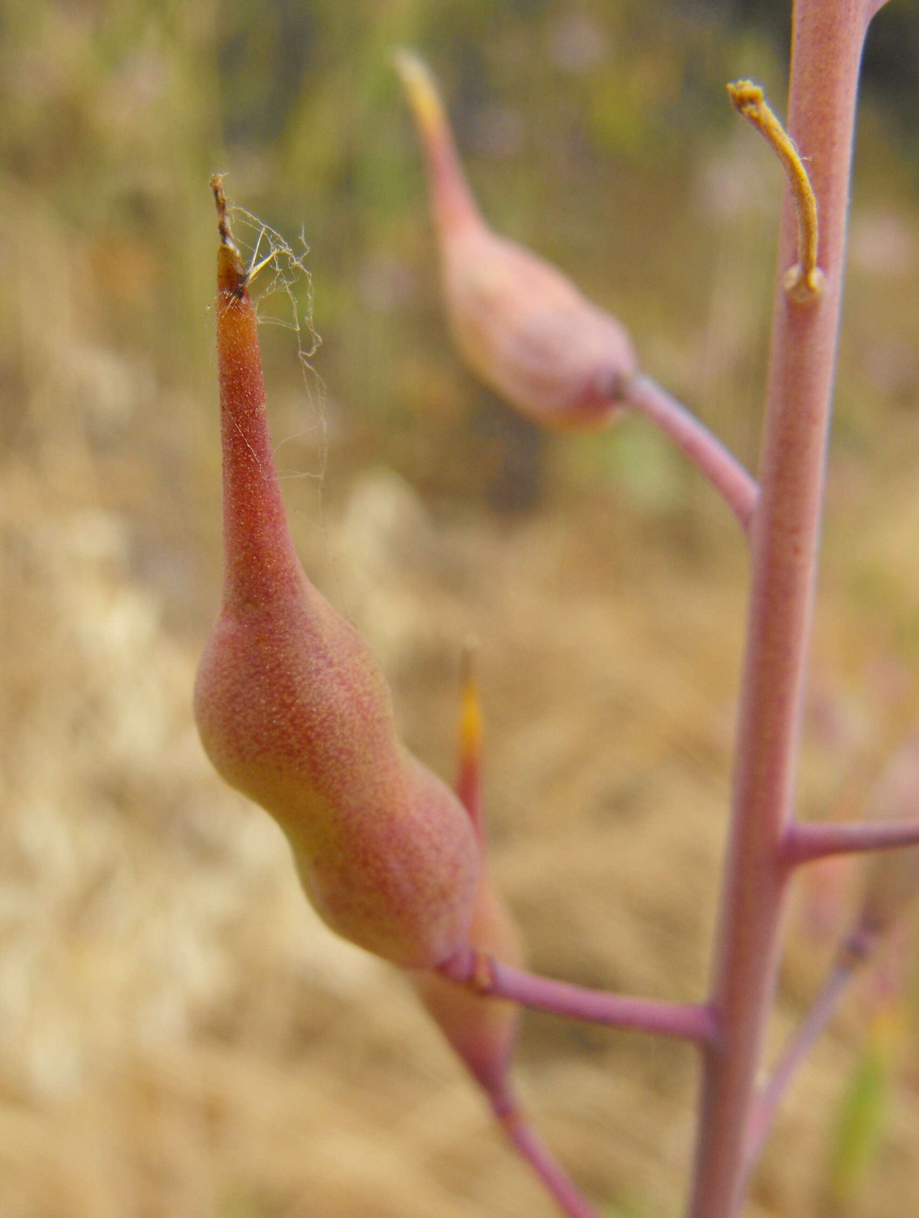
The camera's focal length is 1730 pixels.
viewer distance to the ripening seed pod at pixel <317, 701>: 8.0 cm
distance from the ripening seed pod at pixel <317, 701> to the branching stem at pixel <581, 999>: 2.7 cm
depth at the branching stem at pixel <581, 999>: 9.5 cm
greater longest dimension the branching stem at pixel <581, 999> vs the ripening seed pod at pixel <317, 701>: the ripening seed pod
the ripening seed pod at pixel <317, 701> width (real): 0.9 cm
